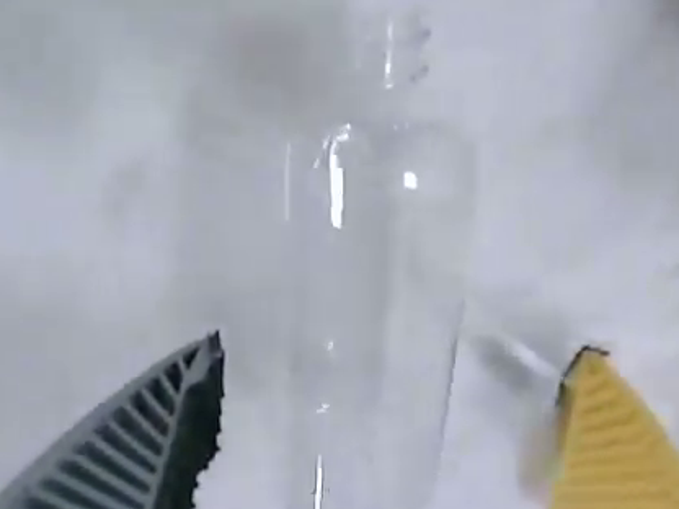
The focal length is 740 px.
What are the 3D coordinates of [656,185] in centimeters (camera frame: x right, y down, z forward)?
(7.3, -1.6, 17.8)

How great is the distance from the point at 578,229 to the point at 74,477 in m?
0.13

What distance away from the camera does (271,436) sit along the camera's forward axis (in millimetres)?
202

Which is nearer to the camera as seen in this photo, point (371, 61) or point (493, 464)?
point (371, 61)

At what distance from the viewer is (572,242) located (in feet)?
0.60

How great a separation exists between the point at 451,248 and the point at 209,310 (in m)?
0.06

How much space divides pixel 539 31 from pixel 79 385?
0.464 feet

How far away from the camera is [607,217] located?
7.12 inches

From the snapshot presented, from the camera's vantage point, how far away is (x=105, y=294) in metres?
0.18

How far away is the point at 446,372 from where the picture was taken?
19.6 centimetres

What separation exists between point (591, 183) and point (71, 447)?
0.430 ft

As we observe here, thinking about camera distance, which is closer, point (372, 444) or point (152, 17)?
point (152, 17)

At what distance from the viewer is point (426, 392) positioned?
7.81 inches

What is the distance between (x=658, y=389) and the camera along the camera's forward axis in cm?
20.2

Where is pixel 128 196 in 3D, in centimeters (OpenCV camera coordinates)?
(-5.0, -1.4, 17.0)

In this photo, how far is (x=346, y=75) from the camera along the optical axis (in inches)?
6.41
